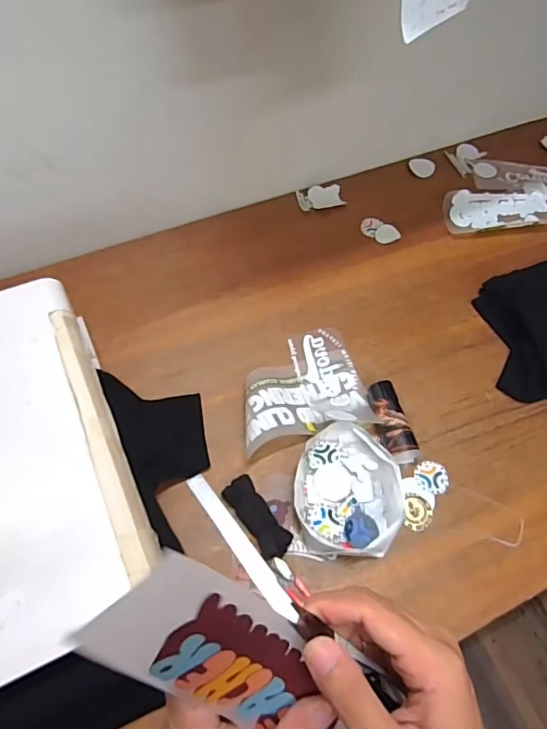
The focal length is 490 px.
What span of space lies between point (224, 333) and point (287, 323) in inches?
4.83

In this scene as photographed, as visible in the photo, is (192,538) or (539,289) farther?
(539,289)

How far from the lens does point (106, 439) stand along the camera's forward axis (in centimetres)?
63.5

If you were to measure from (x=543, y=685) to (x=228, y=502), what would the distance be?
1224 mm

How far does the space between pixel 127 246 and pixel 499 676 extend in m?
1.517

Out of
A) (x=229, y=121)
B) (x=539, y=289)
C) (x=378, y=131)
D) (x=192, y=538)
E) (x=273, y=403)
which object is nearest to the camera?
(x=192, y=538)

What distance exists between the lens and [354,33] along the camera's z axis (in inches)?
39.13

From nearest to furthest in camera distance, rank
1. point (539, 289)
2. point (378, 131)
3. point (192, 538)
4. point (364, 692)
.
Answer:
point (364, 692) → point (192, 538) → point (539, 289) → point (378, 131)

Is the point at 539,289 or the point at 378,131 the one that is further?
the point at 378,131

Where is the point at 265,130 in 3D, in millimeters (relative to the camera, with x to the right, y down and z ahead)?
(-18, -509, 1060)

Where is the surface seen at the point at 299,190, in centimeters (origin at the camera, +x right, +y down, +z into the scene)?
(6.0, -40.1, 112.7)

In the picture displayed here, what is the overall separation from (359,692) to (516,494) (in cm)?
68.0

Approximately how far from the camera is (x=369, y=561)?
0.734 metres

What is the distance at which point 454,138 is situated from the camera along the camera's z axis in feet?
4.093

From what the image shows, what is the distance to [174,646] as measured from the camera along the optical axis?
0.196 metres

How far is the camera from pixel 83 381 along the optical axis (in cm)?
67.4

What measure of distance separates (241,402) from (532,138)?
3.460 ft

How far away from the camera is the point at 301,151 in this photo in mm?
1118

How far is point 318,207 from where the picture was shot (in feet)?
3.628

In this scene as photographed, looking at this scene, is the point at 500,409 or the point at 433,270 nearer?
the point at 500,409

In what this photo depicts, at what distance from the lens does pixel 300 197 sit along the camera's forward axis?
1.120 meters

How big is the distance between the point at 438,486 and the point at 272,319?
0.417m

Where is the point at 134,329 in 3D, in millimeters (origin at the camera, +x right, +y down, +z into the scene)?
(-263, -67, 920)
